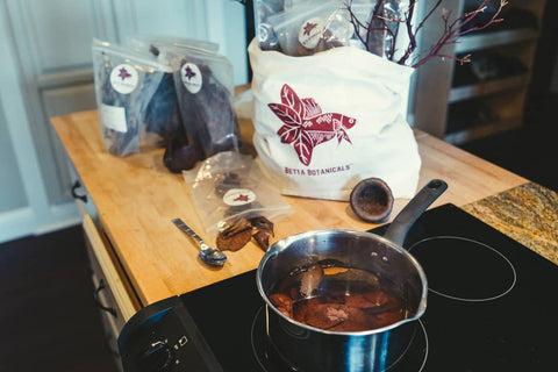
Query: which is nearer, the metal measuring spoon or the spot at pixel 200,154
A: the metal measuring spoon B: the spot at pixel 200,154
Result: A: the metal measuring spoon
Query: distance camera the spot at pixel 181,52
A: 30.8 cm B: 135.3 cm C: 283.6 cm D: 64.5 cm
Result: B: 135.3 cm
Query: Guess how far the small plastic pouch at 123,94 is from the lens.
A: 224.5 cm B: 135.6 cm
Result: B: 135.6 cm
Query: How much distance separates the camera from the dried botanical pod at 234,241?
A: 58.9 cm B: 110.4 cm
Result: B: 110.4 cm
